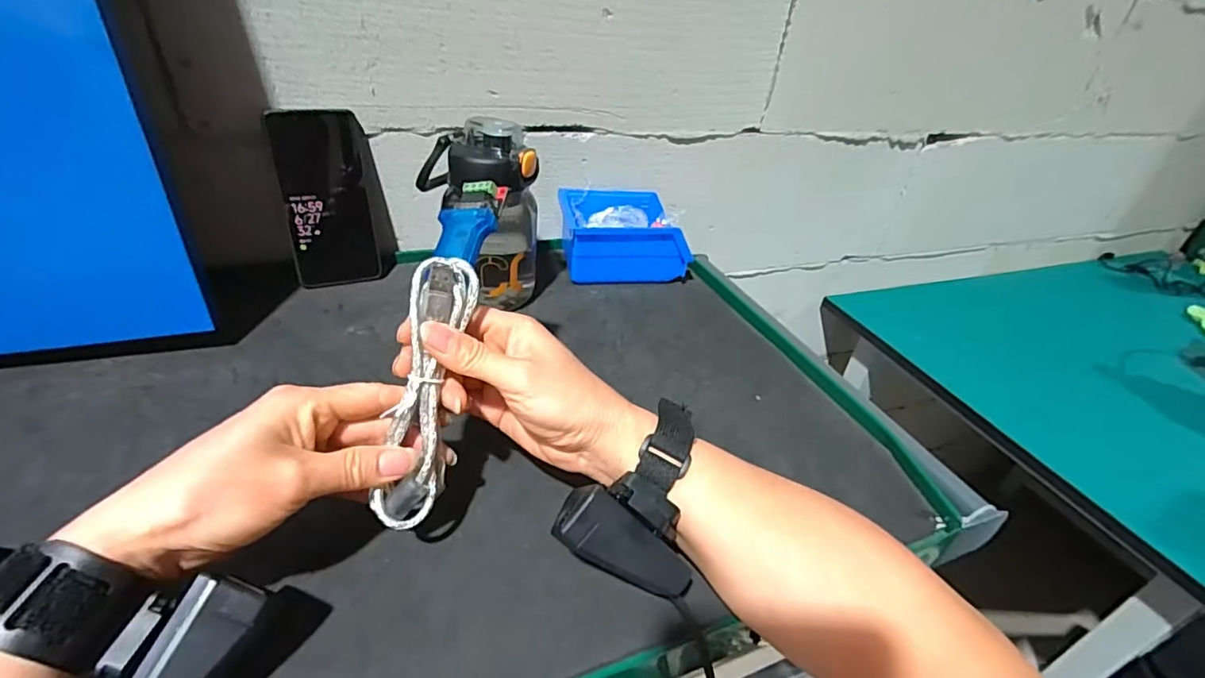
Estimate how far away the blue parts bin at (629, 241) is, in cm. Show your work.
Opposite edges: (562, 244), (688, 245)
True size ≈ 14.4 cm
Apparent size = sqrt((688 - 562)^2 + (245 - 244)^2) = 126 px
Focal length ≈ 550 px
Distance from the camera = focal length * true size / apparent size = 550 * 14.4 / 126 = 62.9 cm
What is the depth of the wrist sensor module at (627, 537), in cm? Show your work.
Opposite edges: (565, 499), (685, 595)
True size ≈ 7.7 cm
Apparent size = sqrt((685 - 565)^2 + (595 - 499)^2) = 154 px
Distance from the camera = focal length * true size / apparent size = 550 * 7.7 / 154 = 27.5 cm
